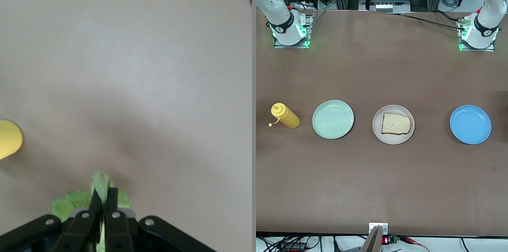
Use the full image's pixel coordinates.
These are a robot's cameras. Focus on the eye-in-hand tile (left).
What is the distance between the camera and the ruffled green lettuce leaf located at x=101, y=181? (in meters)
0.156 meters
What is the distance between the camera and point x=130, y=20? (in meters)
0.324 meters
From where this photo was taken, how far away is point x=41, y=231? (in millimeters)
101 millimeters
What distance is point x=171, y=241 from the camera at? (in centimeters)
9.5 centimeters
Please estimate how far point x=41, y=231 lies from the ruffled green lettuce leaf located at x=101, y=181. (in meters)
0.061 meters
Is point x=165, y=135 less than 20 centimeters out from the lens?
no
